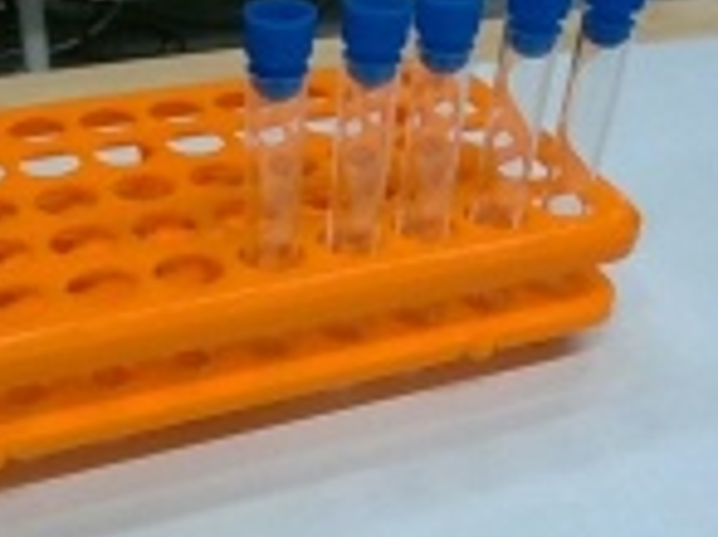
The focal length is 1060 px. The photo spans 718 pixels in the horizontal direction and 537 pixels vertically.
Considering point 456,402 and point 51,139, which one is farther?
point 51,139

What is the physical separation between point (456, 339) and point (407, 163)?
52mm

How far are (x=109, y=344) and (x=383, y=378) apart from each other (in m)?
0.092

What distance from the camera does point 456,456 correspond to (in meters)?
0.289

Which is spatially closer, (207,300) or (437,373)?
(207,300)

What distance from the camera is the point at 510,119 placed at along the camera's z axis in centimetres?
28.3

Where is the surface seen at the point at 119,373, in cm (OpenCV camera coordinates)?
(-6.1, 2.7, 26.7)

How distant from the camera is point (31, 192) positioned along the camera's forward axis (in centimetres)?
29.5

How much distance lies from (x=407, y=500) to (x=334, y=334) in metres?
0.049

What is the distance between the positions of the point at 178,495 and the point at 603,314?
13.7 cm

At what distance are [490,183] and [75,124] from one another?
0.133 metres

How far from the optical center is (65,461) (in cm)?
27.3

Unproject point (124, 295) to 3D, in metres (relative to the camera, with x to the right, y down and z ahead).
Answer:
(-0.059, 0.007, 0.263)

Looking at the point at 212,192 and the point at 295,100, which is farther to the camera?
the point at 212,192

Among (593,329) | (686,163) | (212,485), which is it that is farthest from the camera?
(686,163)

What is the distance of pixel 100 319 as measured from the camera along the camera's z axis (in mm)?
252

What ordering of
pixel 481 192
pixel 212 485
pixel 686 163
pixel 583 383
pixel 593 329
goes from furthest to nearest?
pixel 686 163, pixel 593 329, pixel 583 383, pixel 481 192, pixel 212 485

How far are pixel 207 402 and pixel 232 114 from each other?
11.2 cm

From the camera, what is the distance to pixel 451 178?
28.6cm

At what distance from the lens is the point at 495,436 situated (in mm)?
297

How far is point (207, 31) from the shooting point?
6.803 ft

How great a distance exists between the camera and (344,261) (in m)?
0.280

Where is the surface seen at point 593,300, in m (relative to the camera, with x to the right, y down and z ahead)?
(0.069, 0.009, 0.318)
